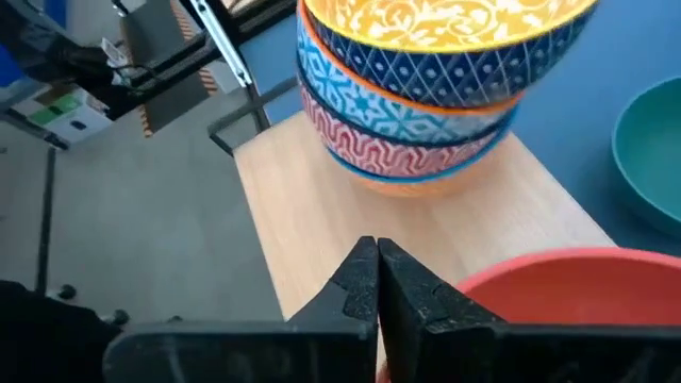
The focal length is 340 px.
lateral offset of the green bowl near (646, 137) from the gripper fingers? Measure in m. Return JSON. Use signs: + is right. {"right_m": 0.269}
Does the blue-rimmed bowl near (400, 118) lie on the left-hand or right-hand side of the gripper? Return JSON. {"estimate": "right"}
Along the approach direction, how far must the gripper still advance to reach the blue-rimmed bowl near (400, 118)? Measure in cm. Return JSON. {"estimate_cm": 4.0}
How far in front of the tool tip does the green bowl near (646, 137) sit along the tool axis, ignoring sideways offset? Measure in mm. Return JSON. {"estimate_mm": 219}
